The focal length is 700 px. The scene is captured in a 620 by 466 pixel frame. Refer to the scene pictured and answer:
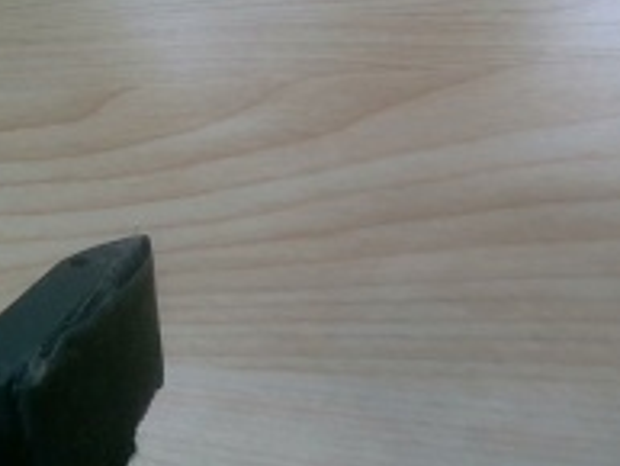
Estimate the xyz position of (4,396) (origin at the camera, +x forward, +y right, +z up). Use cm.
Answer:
(6.5, -2.7, -1.5)

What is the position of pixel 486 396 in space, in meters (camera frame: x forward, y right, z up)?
(0.120, 0.031, -0.029)

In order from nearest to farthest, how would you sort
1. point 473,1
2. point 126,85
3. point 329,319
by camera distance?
point 329,319 → point 473,1 → point 126,85

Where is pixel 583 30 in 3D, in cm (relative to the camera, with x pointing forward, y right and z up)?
(17.1, 6.9, 5.1)

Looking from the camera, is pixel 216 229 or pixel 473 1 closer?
pixel 216 229

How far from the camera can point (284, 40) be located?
0.204 meters

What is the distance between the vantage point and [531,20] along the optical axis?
0.179 m

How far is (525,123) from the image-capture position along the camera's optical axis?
15.7 cm

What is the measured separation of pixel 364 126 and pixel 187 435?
0.083 meters

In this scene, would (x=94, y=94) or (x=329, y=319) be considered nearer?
(x=329, y=319)

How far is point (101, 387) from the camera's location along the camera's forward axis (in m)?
0.080

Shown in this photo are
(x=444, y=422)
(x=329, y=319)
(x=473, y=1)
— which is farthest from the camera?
(x=473, y=1)

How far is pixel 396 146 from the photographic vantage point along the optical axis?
165 millimetres

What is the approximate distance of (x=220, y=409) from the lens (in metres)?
0.135

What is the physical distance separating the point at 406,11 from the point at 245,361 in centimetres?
11.2

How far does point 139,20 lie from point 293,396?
5.97 inches

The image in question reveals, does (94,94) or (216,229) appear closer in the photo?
(216,229)

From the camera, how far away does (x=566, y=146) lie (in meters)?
0.150

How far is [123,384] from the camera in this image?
0.087 metres

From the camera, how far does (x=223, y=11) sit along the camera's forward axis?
0.223 meters

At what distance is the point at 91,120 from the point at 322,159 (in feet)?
0.251

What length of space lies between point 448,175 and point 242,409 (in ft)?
0.220

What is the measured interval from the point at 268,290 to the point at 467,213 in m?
0.045
